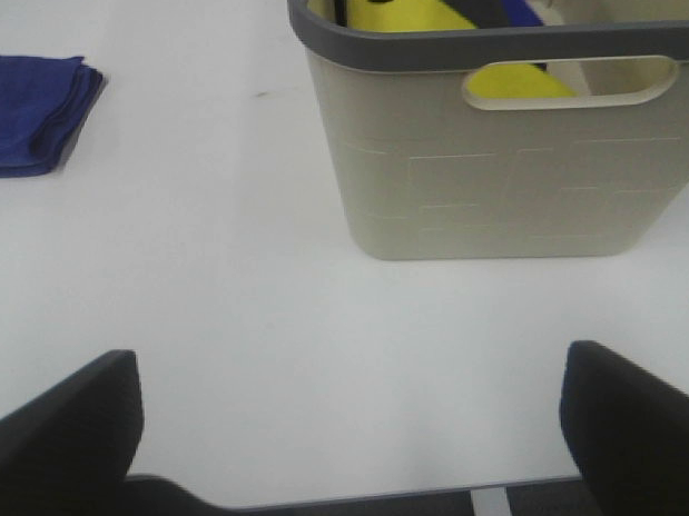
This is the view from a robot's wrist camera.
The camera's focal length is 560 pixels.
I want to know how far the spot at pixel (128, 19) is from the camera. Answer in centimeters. 61.3 centimeters
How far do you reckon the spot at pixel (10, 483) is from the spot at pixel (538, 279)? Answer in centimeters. 38.8 centimeters
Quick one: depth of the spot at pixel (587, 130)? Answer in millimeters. 279 millimeters
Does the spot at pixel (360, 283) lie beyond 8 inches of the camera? yep
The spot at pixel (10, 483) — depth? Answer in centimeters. 7.7 centimeters
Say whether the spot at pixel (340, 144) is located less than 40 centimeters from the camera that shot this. yep
